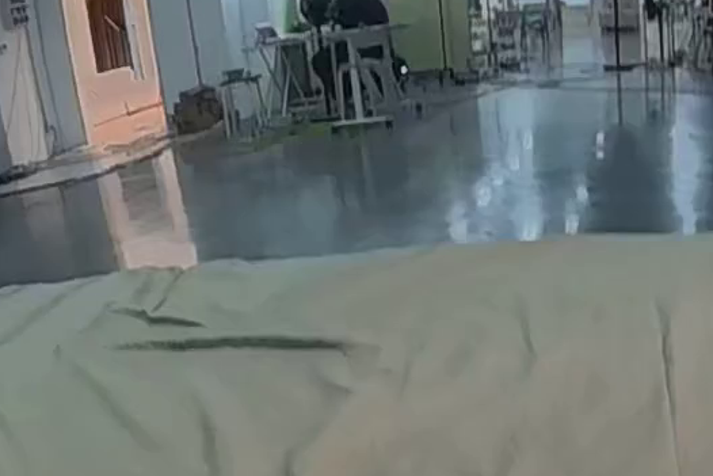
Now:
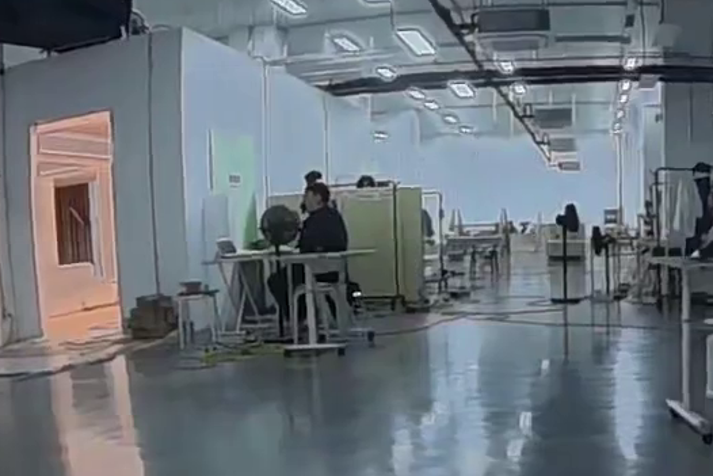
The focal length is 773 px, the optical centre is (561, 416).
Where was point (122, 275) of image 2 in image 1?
[163, 75]
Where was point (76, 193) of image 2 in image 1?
[109, 1]
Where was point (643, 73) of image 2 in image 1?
out of view
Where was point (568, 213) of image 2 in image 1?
out of view
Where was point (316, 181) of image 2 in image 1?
out of view
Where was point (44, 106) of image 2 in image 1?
out of view
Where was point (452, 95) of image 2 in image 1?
out of view
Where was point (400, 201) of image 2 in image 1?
out of view
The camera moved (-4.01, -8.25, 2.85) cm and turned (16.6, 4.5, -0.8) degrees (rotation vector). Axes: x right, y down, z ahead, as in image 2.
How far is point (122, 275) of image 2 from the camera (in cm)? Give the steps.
Match in image 1: (163, 75)
Lens distortion: too large to triangulate
Estimated depth ≈ 670.8 cm
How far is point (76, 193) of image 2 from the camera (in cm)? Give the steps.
Match in image 1: (109, 1)
Lens distortion: too large to triangulate
Estimated depth ≈ 674.8 cm
